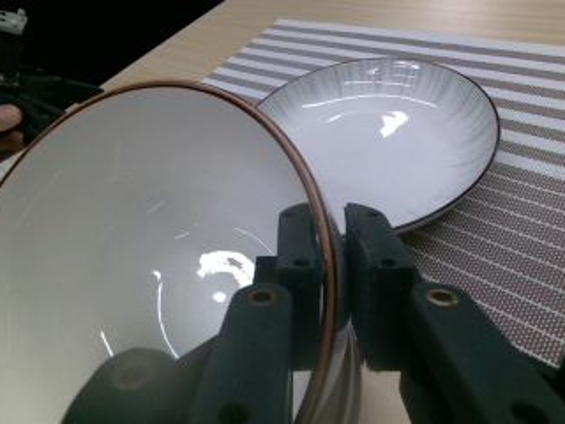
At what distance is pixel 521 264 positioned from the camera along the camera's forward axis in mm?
202

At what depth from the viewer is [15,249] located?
6.40 inches

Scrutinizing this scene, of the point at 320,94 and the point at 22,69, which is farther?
the point at 22,69

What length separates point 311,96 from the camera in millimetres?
324

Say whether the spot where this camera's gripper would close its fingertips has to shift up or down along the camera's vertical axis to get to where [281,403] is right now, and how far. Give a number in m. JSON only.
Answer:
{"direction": "down", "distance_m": 0.017}

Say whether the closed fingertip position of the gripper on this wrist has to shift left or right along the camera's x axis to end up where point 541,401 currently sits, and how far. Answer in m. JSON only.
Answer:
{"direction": "right", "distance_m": 0.019}

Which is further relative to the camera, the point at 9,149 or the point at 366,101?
the point at 9,149

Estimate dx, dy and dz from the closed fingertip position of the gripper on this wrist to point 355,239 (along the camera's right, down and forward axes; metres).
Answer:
(0.005, 0.000, -0.024)

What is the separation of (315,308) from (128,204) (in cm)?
12.5

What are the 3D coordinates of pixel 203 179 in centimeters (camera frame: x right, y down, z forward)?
(-3.3, -1.4, 16.4)

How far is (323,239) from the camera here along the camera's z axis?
0.283ft

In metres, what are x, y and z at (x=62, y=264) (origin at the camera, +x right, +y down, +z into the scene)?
(-0.096, 0.023, 0.169)

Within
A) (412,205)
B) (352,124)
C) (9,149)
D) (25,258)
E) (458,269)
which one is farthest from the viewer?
(9,149)

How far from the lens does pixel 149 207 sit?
174 millimetres

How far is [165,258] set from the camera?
17.8cm

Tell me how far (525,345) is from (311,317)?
0.15 metres

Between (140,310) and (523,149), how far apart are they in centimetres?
25.5

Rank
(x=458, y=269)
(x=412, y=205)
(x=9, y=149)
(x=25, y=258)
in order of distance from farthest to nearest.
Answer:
(x=9, y=149) → (x=412, y=205) → (x=458, y=269) → (x=25, y=258)

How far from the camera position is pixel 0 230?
0.16 metres

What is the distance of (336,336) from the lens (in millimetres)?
79

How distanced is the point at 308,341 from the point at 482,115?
0.23m

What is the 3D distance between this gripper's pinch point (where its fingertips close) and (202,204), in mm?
76

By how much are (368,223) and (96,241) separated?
0.435 ft

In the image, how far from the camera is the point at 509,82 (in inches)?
11.77

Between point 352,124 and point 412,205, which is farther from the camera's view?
point 352,124

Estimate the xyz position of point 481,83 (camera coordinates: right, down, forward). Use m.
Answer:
(0.162, -0.104, 0.305)

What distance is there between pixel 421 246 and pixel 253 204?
117 millimetres
